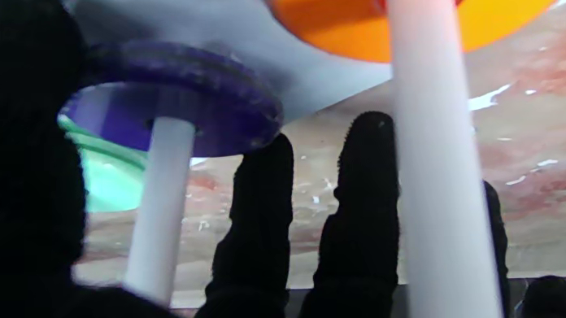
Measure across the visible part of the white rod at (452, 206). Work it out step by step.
Physical span ≈ 1.1 cm
Edge pixels: (403, 211), (484, 204)
Apparent span = √((484 − 403)² + (211 − 204)²) = 81 px
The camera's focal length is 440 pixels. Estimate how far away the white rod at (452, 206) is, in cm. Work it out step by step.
Distance from the camera = focal length × physical span / apparent span = 440 × 1.1 / 81 = 6.0 cm
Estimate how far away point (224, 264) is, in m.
0.14
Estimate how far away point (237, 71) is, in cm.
10.1
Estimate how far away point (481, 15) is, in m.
0.08
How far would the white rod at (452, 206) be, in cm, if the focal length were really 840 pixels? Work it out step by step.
Distance from the camera = focal length × physical span / apparent span = 840 × 1.1 / 81 = 11.4 cm
